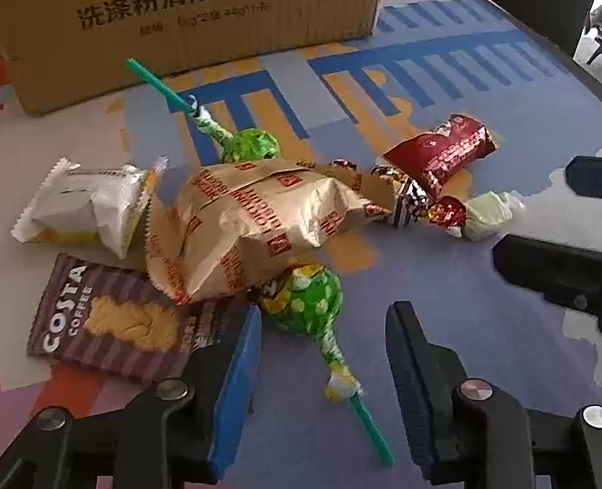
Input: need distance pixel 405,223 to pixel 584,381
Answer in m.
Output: Roughly 0.103m in a straight line.
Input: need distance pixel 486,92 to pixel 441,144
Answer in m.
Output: Roughly 0.088m in a straight line.
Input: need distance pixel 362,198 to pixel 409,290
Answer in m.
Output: Roughly 0.046m in a straight line.
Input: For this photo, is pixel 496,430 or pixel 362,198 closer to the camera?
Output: I'd say pixel 496,430.
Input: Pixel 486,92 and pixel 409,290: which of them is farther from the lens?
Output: That's pixel 486,92.
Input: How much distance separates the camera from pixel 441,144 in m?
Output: Close to 0.173m.
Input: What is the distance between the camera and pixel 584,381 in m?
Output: 0.134m from the camera.
